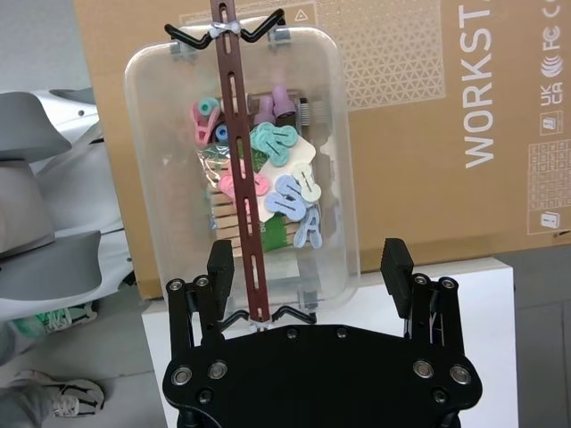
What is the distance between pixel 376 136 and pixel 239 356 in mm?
399

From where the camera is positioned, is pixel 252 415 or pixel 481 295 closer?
pixel 252 415

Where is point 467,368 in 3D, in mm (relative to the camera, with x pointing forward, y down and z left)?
(110, 49, -58)

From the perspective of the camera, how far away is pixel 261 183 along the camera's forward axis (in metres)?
0.422

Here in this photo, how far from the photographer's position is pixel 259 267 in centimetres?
29.9

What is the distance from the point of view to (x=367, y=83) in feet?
1.467

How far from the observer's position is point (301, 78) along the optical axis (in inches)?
17.59

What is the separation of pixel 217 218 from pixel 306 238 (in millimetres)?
114

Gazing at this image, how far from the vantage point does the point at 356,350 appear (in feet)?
0.382

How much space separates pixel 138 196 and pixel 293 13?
31.6 cm

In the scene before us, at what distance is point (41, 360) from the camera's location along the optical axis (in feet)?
3.644

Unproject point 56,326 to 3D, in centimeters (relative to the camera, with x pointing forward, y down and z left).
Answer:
(100.3, 32.5, 65.7)

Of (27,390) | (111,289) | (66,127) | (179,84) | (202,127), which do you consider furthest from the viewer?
(27,390)

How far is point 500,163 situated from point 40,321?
1166 millimetres

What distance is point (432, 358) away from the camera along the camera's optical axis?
0.113 m

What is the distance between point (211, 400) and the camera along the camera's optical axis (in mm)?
102

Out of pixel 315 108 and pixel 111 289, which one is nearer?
pixel 315 108

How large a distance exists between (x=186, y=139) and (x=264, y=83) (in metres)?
0.122

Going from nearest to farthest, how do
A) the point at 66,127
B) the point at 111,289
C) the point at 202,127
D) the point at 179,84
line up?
the point at 179,84, the point at 202,127, the point at 66,127, the point at 111,289

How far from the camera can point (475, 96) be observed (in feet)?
1.467

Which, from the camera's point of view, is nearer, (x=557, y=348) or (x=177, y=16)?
(x=177, y=16)

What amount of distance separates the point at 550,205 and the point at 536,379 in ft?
3.043

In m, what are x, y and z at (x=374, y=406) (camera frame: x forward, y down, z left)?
(0.100, 0.055, -0.026)
